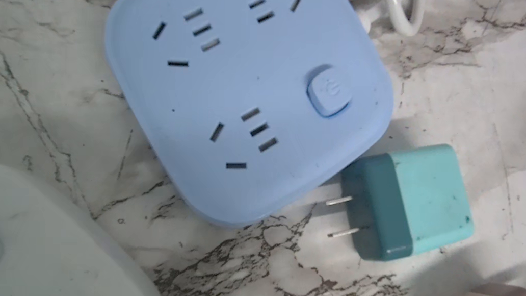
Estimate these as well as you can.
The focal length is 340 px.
Would recording the width of the blue square socket hub at (244, 73) in place of the width of the teal plug at (409, 201) underestimate or overestimate the true width of the teal plug at (409, 201)? Overestimate
If I'm setting the blue square socket hub at (244, 73) down, will it need more room than the teal plug at (409, 201)? Yes
To shift a zoomed-in viewing window from the teal plug at (409, 201) over to the blue square socket hub at (244, 73), would the window move right or left? Left
Which way, left or right in the image, would the blue square socket hub at (244, 73) be shoved if the teal plug at (409, 201) were pushed straight into it? Left
